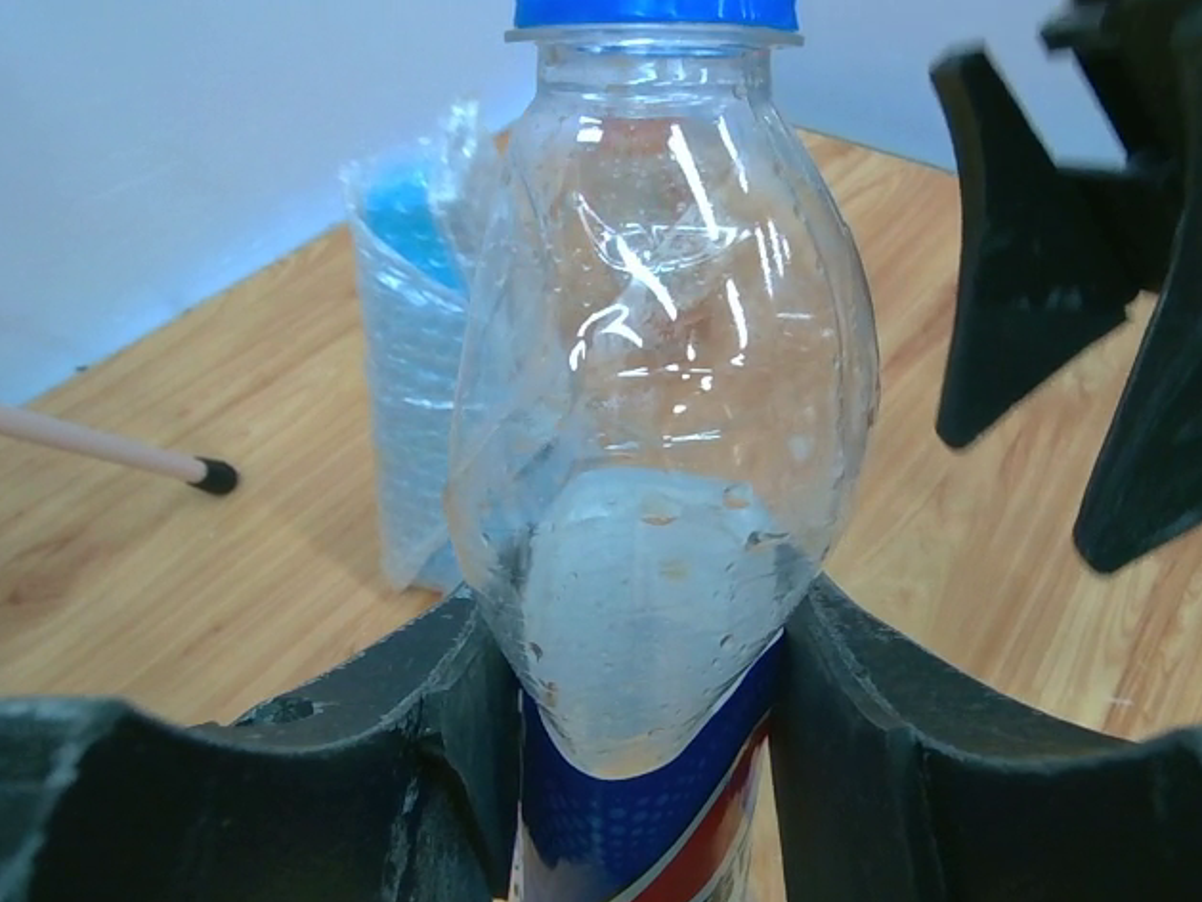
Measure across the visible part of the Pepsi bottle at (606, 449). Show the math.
Real size ≈ 4.7 cm
Endpoints: (451, 449), (864, 449)
Apparent size = 864 − 451 = 413 px
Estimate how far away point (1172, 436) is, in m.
0.179
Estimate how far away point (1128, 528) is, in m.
0.189
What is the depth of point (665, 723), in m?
0.094
